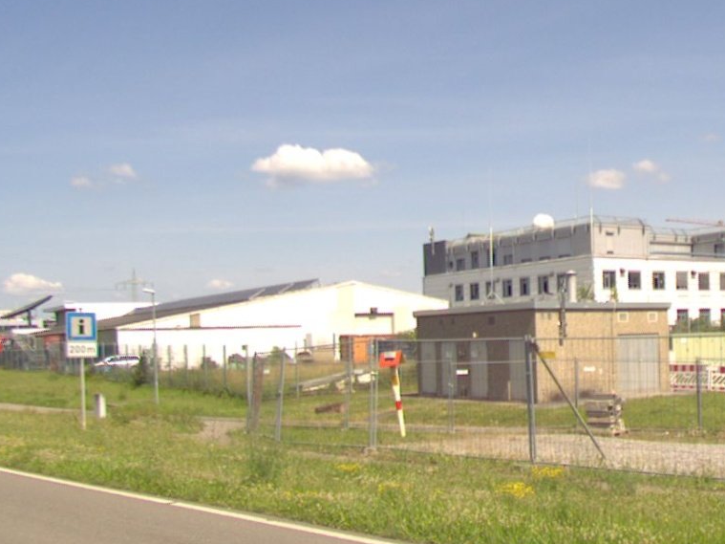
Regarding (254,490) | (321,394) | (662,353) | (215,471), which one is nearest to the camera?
(254,490)

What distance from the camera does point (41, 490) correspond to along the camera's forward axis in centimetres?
1188

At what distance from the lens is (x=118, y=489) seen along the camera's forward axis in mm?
11469

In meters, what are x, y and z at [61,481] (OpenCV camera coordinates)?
(-3.74, 2.62, 12.84)

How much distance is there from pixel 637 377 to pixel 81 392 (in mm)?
34328

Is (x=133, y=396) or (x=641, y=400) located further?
(x=133, y=396)

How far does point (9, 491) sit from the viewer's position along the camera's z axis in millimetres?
11771

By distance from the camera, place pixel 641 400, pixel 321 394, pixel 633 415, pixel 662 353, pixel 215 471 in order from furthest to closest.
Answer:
pixel 321 394 > pixel 662 353 > pixel 641 400 > pixel 633 415 > pixel 215 471

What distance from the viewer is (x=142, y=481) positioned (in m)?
11.6

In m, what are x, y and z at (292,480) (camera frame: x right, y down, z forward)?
(-0.80, 2.47, 11.77)

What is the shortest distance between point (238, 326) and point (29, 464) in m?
67.2

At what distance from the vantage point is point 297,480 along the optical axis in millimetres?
11079

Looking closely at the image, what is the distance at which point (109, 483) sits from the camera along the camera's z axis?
11.9 meters

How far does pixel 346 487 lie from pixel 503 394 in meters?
23.2

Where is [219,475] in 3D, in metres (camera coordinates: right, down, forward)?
(-1.65, 2.37, 11.66)

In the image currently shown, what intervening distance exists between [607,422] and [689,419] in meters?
3.77

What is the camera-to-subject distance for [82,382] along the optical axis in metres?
62.8

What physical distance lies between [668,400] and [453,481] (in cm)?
2108

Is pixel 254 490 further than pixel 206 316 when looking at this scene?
No

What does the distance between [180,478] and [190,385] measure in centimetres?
3613

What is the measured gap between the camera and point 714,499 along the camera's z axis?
9170mm

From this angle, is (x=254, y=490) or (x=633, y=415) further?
(x=633, y=415)

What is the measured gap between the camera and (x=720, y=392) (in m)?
32.1
